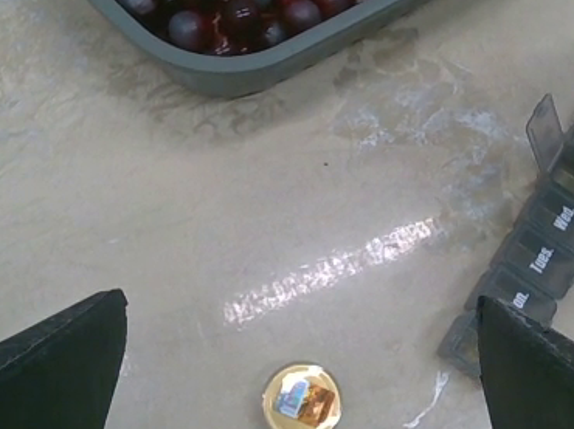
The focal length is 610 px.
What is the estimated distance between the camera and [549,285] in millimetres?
303

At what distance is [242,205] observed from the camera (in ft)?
1.080

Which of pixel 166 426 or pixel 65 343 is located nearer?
pixel 65 343

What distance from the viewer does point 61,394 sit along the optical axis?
114 millimetres

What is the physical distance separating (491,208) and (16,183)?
0.846 ft

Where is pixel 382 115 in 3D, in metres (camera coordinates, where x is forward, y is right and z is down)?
(0.352, 0.056, -0.058)

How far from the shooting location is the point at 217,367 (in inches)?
11.93

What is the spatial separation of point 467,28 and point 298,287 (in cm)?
19.9

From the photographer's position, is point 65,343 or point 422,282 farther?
point 422,282

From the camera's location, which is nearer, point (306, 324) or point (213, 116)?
point (306, 324)

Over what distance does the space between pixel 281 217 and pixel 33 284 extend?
0.129 m

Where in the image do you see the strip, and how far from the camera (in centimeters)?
[556, 237], 31.2 centimeters

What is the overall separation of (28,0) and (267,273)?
0.691ft

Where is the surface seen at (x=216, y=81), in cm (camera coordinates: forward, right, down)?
(30.2, -3.4, -6.6)

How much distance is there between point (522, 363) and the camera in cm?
11.1

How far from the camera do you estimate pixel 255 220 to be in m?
0.327

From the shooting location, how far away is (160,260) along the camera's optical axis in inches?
12.47

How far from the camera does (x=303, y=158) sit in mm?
340
